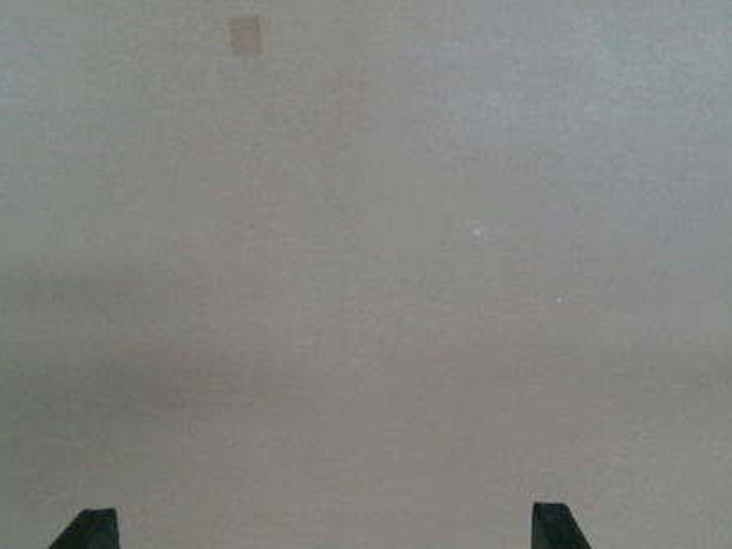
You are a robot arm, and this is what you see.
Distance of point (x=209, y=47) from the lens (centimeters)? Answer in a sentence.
Point (x=209, y=47) lies at roughly 55.0 centimeters from the camera.
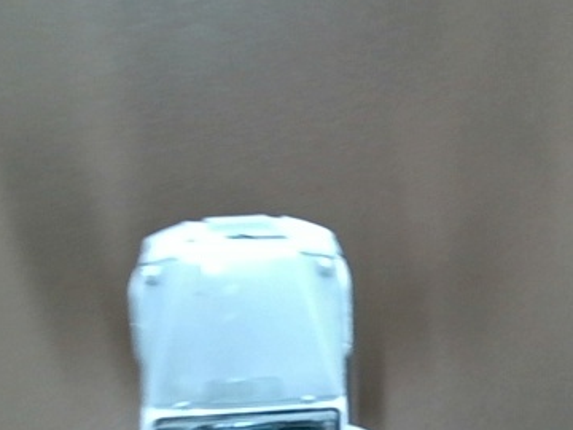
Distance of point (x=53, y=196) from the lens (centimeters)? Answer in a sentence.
Point (x=53, y=196) lies at roughly 16.6 centimeters from the camera.
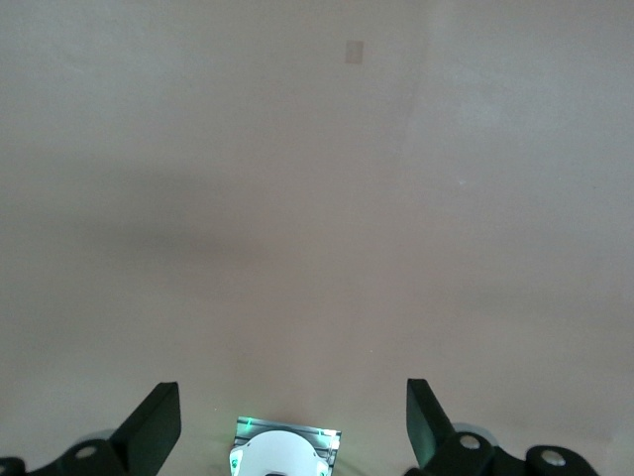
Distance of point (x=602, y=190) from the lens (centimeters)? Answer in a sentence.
Point (x=602, y=190) lies at roughly 59.0 centimeters from the camera.
